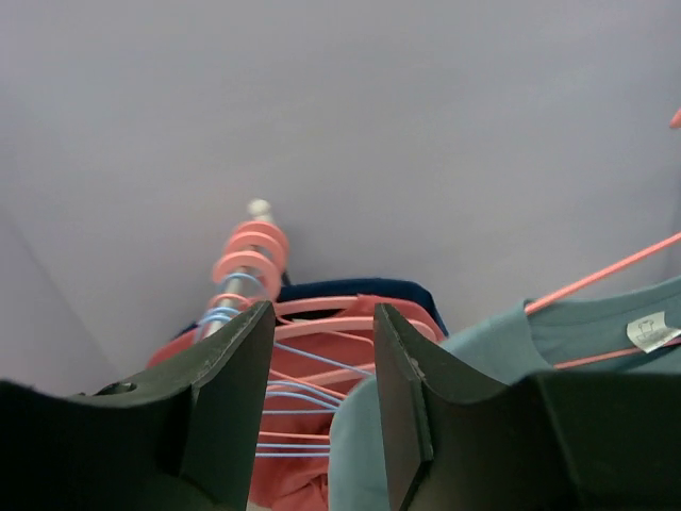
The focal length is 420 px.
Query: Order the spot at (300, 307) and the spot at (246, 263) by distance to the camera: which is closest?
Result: The spot at (246, 263)
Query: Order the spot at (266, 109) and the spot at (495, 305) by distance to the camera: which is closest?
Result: The spot at (266, 109)
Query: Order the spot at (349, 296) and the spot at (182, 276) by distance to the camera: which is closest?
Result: The spot at (349, 296)
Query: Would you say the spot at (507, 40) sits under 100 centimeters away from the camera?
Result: Yep
